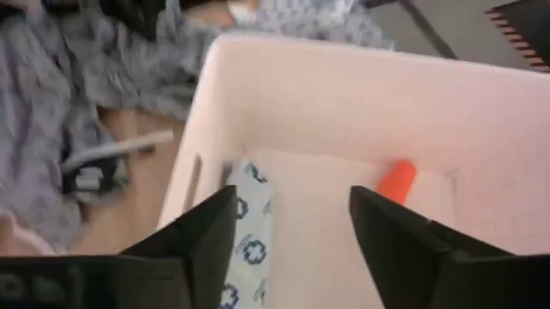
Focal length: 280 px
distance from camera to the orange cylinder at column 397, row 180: 40.1 cm.
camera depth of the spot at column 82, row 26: 40.1 cm.
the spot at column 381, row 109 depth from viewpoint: 31.9 cm.
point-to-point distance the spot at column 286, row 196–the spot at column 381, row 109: 17.5 cm.
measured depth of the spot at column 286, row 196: 40.2 cm.
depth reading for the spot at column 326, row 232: 38.9 cm.
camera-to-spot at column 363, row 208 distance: 9.6 cm.
